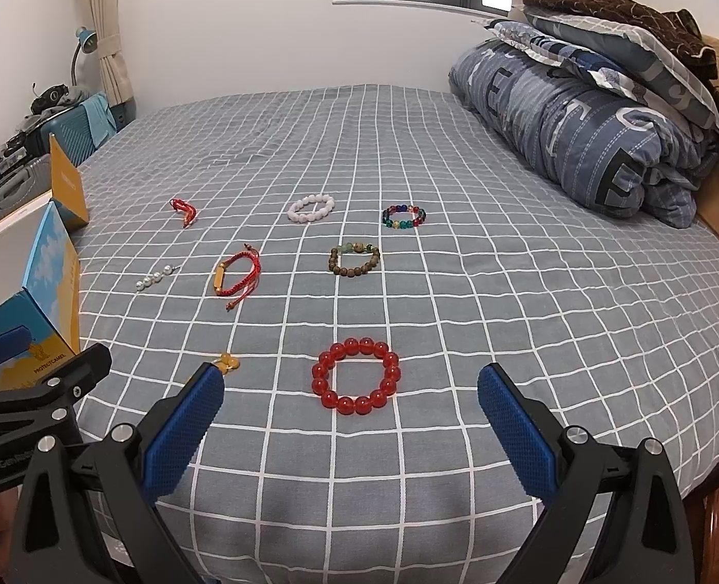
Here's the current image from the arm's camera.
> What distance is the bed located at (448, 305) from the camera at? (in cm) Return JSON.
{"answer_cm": 31.5}
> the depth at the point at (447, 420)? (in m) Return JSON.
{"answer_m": 0.222}
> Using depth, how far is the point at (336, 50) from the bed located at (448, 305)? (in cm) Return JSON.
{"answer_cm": 113.6}
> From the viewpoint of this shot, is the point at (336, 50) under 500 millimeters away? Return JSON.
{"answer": false}
